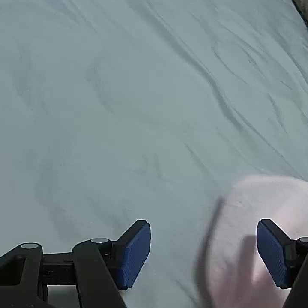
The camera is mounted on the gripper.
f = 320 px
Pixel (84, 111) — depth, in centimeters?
Roughly 24.0 centimeters.
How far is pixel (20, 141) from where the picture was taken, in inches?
Roughly 8.1 inches.
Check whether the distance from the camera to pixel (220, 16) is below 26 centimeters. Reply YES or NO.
NO.
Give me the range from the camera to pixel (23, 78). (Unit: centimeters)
Roughly 23.9 centimeters.
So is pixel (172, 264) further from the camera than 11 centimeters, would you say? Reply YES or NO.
YES.
